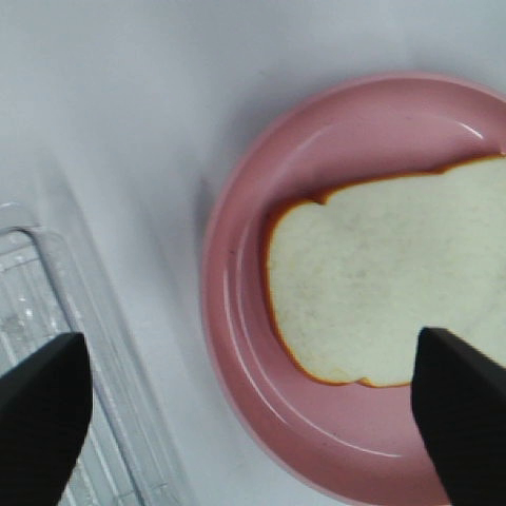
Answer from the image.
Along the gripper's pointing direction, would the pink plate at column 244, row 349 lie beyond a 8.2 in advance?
No.
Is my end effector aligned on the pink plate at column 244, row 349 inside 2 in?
No.
